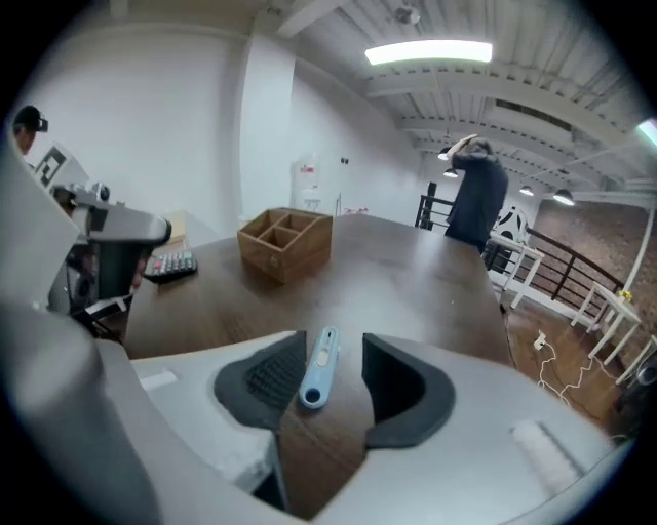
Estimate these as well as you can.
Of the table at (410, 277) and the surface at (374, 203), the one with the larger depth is the surface at (374, 203).
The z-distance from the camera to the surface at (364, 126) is 82.8 inches.
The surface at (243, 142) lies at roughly 40.4 inches from the camera.
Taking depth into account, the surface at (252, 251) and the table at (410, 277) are 14.8 inches apart.
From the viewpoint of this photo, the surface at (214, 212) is 49.2 inches away.
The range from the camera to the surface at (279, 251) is 10.5 inches.
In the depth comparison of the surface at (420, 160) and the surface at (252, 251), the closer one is the surface at (252, 251).
